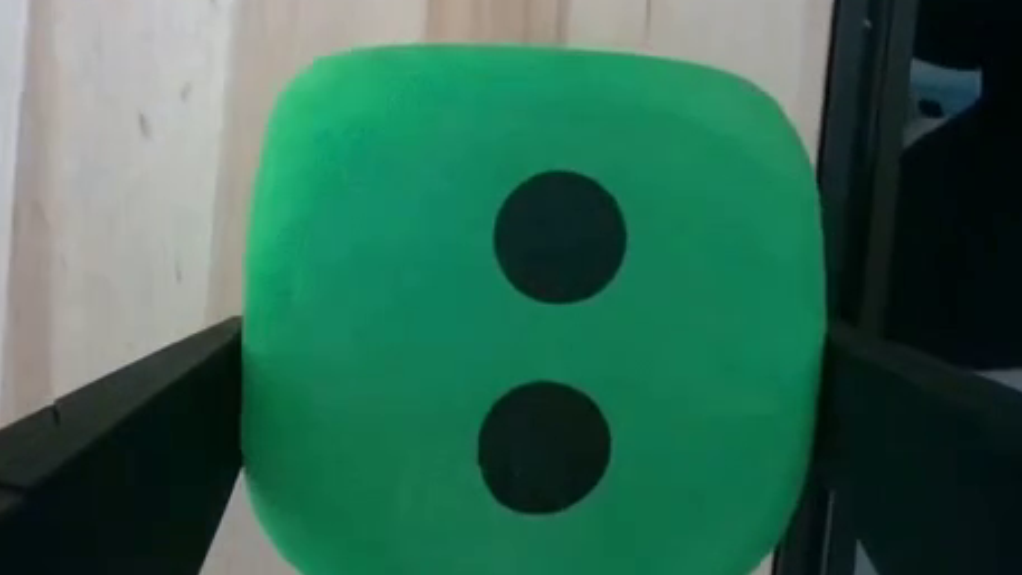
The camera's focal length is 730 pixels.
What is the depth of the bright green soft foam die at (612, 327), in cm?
9.3
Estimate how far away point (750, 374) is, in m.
0.090
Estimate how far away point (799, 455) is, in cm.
9.2
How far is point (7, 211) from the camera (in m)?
0.166
